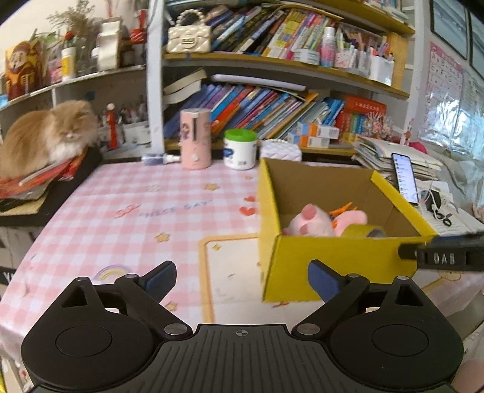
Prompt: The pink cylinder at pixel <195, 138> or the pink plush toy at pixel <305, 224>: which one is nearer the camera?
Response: the pink plush toy

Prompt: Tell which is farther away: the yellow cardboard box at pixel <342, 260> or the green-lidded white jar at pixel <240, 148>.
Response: the green-lidded white jar

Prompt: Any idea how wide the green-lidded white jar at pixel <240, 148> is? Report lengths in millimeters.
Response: 95 mm

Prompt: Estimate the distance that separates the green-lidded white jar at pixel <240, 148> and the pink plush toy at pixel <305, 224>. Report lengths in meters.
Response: 0.345 m

